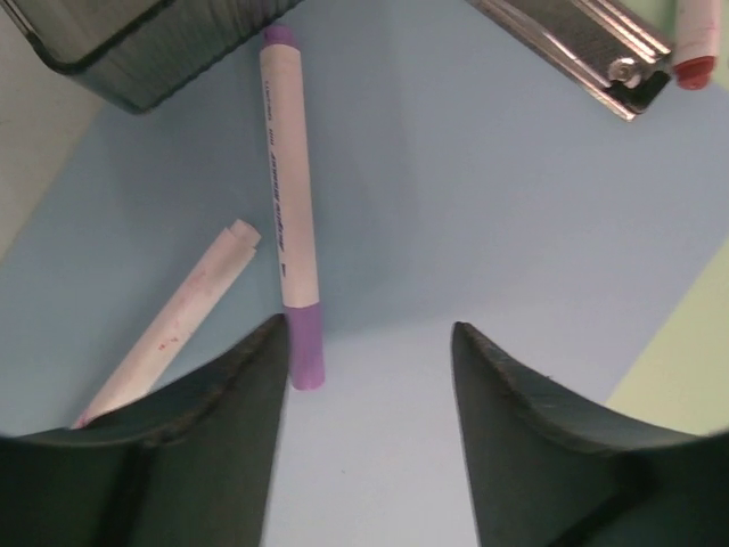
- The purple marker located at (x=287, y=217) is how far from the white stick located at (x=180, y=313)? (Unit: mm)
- 48 millimeters.
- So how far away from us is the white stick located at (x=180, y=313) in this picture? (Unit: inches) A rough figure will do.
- 6 inches.
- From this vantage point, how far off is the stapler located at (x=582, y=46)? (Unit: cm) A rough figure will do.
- 17 centimeters.
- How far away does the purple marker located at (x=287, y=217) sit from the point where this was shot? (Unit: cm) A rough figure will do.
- 17 centimeters.
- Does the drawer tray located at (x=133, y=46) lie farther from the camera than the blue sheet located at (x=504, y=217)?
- No.
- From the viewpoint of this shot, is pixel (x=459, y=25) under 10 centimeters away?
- No.
